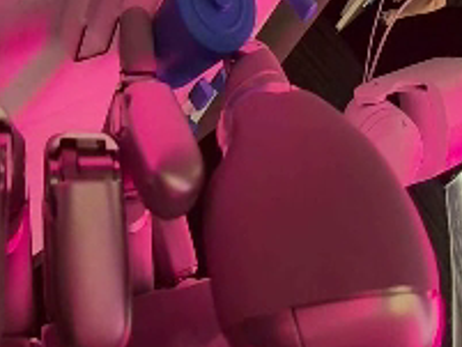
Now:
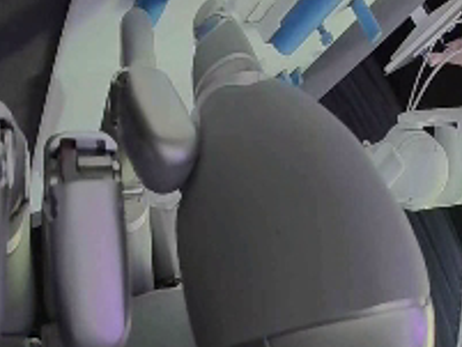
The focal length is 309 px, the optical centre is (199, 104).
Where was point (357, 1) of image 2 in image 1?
out of view
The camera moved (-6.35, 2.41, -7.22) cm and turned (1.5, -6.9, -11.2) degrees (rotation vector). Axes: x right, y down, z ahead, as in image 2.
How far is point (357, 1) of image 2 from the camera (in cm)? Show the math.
In image 1: out of view, so can't triangulate
Estimated depth ≈ 29.4 cm
